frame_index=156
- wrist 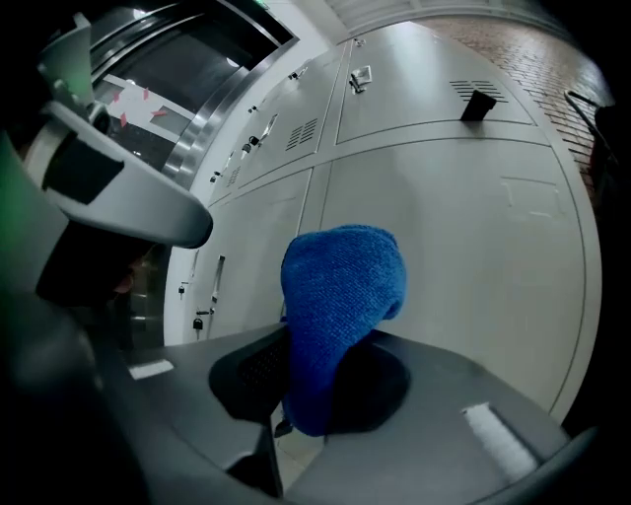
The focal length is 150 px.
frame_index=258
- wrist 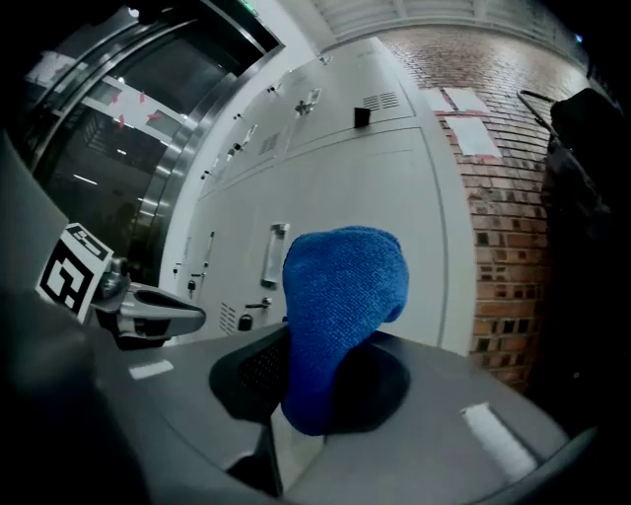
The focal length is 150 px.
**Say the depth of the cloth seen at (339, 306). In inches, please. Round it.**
3 in

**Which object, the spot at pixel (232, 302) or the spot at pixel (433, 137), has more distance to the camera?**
the spot at pixel (232, 302)

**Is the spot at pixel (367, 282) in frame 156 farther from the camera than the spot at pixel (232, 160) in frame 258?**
no

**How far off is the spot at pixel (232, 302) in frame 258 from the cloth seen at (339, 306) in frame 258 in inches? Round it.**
11 in

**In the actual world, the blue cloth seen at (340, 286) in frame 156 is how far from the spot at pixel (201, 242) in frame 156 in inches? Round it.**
3 in

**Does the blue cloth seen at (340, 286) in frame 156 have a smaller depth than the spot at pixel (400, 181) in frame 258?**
yes

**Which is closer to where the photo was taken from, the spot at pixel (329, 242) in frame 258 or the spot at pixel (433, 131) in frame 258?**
the spot at pixel (329, 242) in frame 258

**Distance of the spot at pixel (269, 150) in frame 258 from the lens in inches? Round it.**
13 in

